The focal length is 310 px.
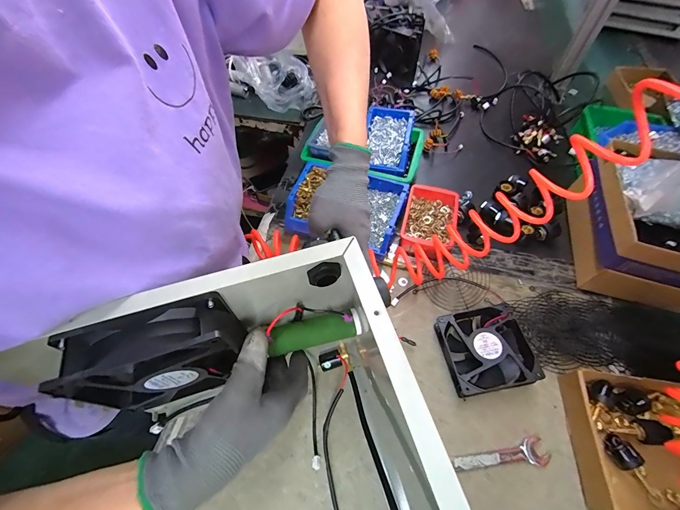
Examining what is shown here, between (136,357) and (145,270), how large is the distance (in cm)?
6.1

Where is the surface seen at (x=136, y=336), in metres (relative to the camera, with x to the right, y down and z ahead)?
(-0.148, 0.059, 0.223)

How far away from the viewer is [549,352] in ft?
1.63

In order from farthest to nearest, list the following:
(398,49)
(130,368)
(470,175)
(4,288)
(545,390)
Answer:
1. (398,49)
2. (470,175)
3. (545,390)
4. (130,368)
5. (4,288)

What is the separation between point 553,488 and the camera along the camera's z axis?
1.339ft

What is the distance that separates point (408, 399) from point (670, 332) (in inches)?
23.30

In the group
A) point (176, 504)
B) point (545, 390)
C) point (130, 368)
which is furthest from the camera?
point (545, 390)

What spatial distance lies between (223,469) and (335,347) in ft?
0.81

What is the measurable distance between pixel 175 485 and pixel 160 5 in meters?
0.31

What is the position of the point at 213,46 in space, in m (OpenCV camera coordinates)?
(-0.110, -0.181, 0.267)

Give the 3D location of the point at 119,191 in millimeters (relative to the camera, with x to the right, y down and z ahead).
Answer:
(-135, -39, 188)

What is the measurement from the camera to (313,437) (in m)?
0.44

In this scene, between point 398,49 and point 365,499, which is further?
point 398,49

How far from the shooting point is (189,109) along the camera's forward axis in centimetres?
22.8

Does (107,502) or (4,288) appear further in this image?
(107,502)

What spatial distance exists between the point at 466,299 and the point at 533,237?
209mm

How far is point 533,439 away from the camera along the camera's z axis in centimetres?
43.7

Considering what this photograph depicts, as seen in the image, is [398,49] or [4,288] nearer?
[4,288]

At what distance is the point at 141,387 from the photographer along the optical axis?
0.25 metres

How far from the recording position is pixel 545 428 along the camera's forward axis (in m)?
0.45

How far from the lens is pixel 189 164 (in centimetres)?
23.7

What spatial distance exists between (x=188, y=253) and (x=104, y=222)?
7.4 cm

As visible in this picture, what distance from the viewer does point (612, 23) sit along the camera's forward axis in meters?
1.11
